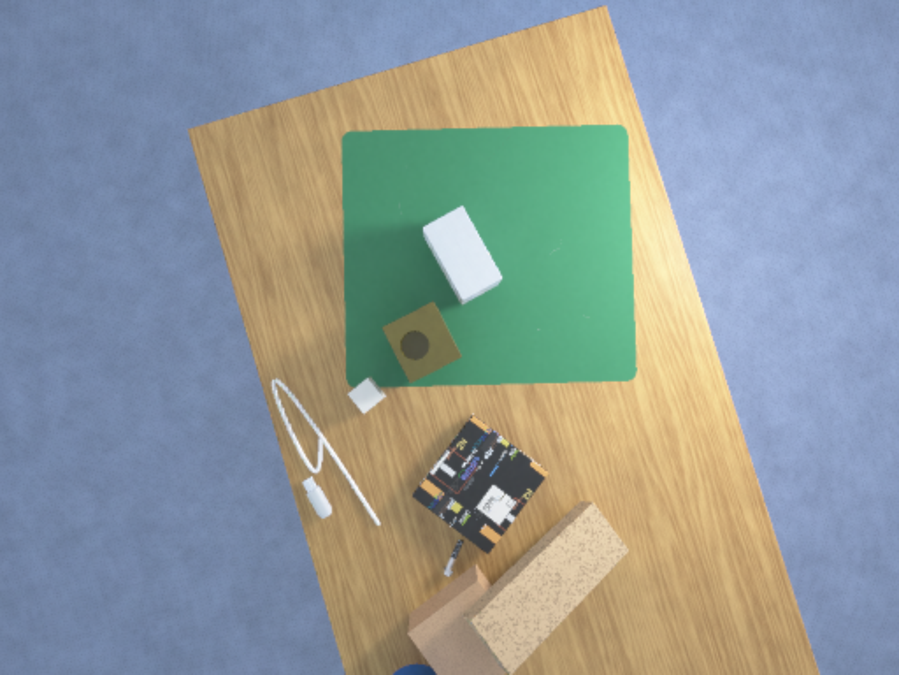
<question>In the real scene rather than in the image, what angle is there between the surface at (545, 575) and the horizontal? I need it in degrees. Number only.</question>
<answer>20</answer>
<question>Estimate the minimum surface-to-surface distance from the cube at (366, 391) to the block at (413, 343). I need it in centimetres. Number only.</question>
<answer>3.9</answer>
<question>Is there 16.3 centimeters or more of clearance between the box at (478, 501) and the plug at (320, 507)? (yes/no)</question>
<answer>no</answer>
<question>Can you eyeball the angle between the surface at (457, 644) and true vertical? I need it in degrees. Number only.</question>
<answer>90</answer>
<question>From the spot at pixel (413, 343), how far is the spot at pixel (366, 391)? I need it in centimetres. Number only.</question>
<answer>8.3</answer>
